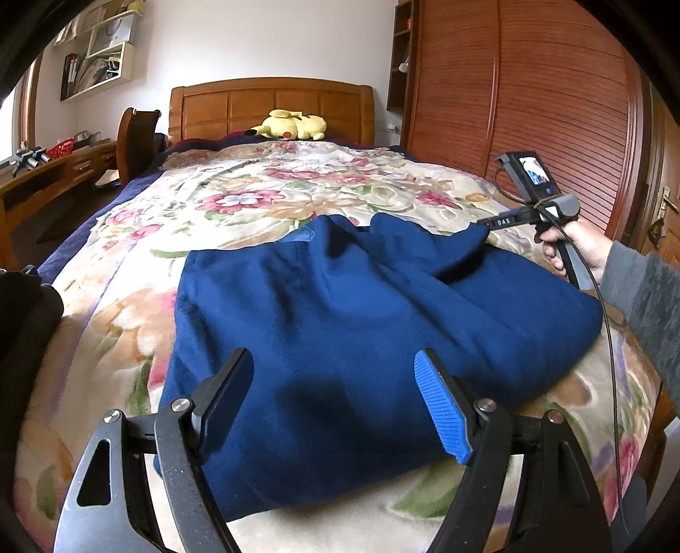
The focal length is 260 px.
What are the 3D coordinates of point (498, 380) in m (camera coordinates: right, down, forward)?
(0.107, 0.059, 0.138)

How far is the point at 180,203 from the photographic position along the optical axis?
529 millimetres

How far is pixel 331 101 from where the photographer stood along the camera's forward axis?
1.432 m

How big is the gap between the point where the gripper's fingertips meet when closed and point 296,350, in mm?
31

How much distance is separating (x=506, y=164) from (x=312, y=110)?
5.185 ft

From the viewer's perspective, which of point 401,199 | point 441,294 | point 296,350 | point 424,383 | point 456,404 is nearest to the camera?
point 456,404

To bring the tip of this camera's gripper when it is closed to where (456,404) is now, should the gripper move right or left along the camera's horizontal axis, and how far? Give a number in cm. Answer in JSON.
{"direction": "right", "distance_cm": 4.1}

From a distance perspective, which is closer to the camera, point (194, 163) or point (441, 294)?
point (441, 294)

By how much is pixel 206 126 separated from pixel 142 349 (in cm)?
161.2

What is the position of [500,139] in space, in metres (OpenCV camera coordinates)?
(0.729, -0.643, 0.834)

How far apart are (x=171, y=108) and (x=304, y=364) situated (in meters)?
1.816

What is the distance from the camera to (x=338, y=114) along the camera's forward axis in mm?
1487

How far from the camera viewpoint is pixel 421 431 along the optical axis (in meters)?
0.116

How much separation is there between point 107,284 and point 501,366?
0.444 m

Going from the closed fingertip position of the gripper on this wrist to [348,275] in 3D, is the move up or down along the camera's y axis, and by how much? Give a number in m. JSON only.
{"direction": "up", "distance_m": 0.046}

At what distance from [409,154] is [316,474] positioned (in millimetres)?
1636

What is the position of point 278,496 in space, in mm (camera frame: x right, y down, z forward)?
(-24, 94, 90)

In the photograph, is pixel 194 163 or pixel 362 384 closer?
pixel 362 384

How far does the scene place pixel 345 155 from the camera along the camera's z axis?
119.4 centimetres

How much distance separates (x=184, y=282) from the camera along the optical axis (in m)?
0.235

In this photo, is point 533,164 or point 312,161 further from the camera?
point 312,161

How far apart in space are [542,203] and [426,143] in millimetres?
1318

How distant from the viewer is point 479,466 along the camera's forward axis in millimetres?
48

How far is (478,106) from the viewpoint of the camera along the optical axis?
87.6cm

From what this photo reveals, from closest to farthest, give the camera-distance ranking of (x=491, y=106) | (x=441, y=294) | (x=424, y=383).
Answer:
(x=424, y=383)
(x=441, y=294)
(x=491, y=106)

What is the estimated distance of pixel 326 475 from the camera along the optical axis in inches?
3.86

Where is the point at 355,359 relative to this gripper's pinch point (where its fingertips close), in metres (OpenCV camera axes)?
(0.013, 0.006, 0.015)
